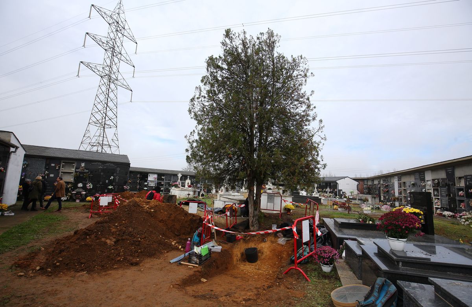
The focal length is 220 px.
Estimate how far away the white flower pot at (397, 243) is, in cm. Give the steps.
Edge pixels: (387, 239), (406, 240)
Actual size ≈ 35.7 cm
Size in the image = √((406 − 387)² + (240 − 239)²) = 19 px
Distance = focal length × actual size / size in the image = 220 × 35.7 / 19 = 413.4 cm
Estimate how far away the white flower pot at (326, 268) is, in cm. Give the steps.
Edge pixels: (320, 266), (333, 267)
Actual size ≈ 31.0 cm
Size in the image = √((333 − 320)² + (267 − 266)²) = 13 px
Distance = focal length × actual size / size in the image = 220 × 31.0 / 13 = 524.6 cm
